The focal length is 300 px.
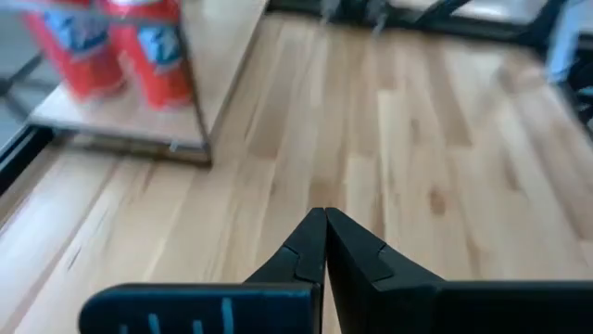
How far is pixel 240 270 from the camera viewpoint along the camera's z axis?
28.6 centimetres

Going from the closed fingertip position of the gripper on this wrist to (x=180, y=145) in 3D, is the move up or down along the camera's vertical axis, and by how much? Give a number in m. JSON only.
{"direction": "up", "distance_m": 0.045}

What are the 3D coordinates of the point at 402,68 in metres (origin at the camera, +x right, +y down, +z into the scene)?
(0.181, -0.176, 0.520)

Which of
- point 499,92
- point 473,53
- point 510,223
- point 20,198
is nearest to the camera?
point 20,198

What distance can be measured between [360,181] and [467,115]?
228 millimetres

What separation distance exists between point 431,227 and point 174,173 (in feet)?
0.975

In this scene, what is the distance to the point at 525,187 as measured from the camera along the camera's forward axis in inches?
14.91

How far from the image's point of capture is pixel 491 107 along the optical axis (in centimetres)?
47.5

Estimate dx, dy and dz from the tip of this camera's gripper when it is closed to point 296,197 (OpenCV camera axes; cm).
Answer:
(-1.3, 1.2, 23.2)

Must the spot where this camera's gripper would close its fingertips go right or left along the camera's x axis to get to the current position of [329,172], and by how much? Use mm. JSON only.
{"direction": "right", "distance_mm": 28}

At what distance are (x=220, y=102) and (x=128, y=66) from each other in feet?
0.448

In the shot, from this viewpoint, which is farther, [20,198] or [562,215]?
[562,215]

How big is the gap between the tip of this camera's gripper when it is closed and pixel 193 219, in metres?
0.239

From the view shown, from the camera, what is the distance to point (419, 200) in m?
0.353

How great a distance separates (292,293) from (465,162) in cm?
42.6

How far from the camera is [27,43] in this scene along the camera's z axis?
6.281 feet

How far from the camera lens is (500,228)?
0.339 metres

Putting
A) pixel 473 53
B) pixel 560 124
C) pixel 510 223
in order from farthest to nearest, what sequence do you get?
pixel 473 53, pixel 560 124, pixel 510 223

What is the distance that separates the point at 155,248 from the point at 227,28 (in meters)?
0.347

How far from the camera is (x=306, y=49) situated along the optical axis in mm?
530

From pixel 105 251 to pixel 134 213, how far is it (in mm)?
45

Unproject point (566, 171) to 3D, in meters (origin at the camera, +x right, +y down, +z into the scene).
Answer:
(0.364, 0.002, 0.403)

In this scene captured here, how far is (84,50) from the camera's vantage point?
29.6 cm

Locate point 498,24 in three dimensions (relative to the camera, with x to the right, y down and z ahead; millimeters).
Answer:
(419, -302, 620)

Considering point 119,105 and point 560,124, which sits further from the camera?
point 560,124

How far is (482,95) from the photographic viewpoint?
0.493 m

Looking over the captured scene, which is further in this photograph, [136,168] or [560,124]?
[560,124]
